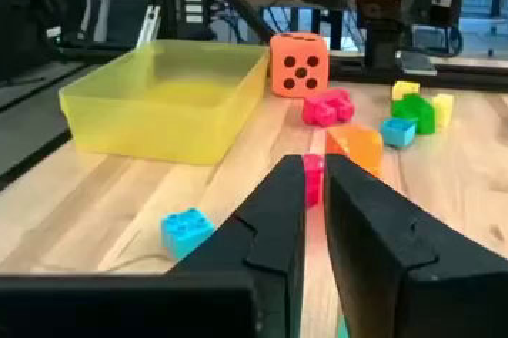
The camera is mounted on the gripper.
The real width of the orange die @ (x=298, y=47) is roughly 8.1 cm.
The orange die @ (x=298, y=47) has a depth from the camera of 65.5 cm.
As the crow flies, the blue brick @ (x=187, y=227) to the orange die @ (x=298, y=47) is 35.7 cm.
